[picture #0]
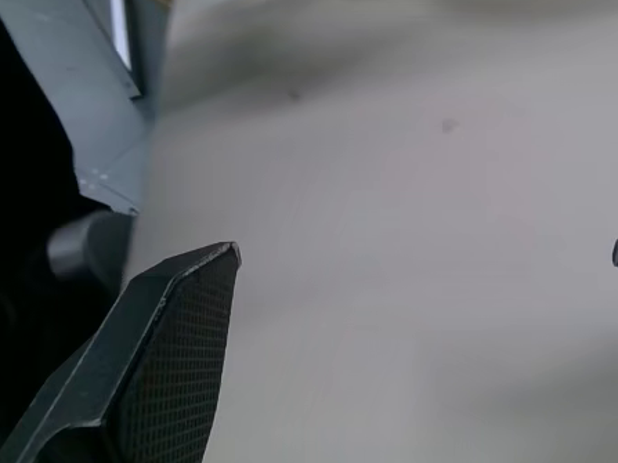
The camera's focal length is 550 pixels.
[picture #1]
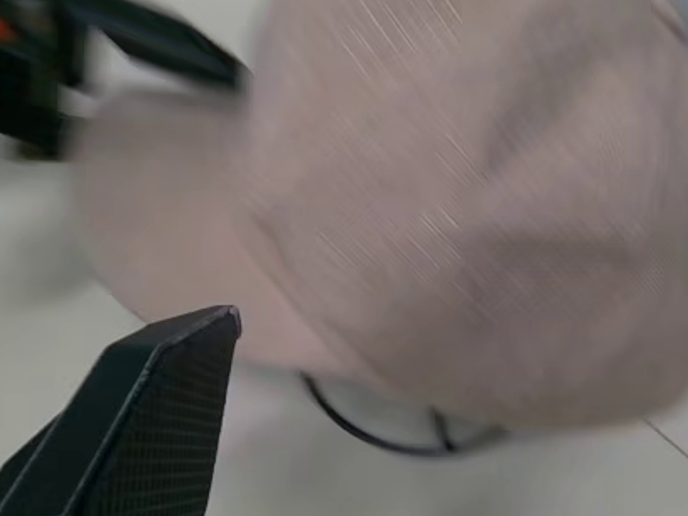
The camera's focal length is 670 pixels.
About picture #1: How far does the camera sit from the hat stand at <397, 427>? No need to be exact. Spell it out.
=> Three hundred three millimetres
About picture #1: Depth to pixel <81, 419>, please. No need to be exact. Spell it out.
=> Sixty-seven millimetres
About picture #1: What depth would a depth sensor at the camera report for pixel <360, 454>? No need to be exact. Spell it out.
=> Two hundred ninety-one millimetres
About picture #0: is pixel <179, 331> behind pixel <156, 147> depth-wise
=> No
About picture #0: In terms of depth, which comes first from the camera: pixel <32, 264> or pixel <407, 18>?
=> Pixel <407, 18>
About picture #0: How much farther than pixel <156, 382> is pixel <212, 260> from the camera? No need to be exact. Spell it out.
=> Twenty-four millimetres
